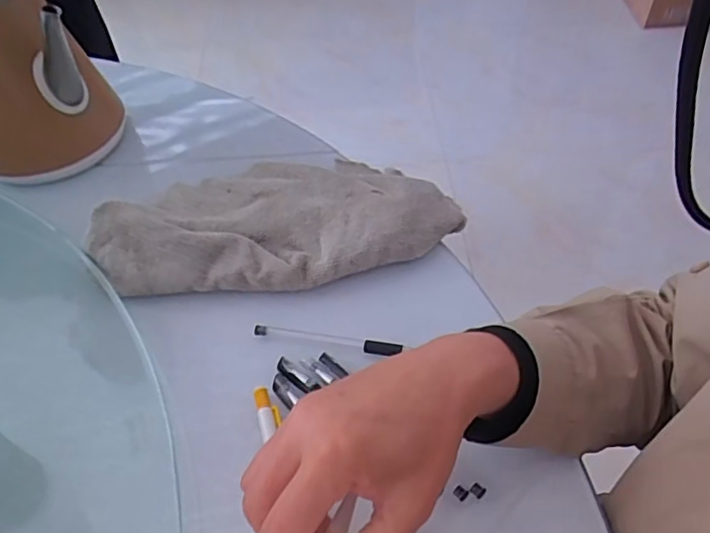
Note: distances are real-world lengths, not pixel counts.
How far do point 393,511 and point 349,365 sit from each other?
0.175m

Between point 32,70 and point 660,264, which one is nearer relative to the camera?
point 32,70

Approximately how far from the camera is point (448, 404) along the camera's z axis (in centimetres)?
25.3

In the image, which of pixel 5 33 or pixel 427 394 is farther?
pixel 5 33

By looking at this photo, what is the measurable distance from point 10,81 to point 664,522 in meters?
0.591

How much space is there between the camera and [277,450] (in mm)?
250

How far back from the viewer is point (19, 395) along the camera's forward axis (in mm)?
694

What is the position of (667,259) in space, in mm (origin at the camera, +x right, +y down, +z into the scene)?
(956, -18, 1706)

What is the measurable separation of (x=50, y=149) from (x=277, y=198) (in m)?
0.229

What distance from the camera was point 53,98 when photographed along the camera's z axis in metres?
0.524

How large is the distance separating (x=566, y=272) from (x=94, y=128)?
4.732 feet

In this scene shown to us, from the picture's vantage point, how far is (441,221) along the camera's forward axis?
47.5 cm

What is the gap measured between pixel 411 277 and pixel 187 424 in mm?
204

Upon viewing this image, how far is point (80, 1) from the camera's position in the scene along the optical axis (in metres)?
0.978

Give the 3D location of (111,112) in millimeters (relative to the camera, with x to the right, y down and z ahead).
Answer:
(-236, -148, 587)

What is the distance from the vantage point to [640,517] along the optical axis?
30.2 cm

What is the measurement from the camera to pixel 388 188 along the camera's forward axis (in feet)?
1.582

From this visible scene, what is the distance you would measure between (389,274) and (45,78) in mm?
334

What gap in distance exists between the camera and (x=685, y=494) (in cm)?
27.1

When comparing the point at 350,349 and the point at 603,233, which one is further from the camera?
the point at 603,233

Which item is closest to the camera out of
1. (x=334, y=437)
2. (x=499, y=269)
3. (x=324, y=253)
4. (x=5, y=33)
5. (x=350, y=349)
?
(x=334, y=437)

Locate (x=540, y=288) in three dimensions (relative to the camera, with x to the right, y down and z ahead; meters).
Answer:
(0.570, 0.069, 1.717)

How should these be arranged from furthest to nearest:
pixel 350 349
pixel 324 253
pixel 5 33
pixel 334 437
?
pixel 5 33 → pixel 324 253 → pixel 350 349 → pixel 334 437
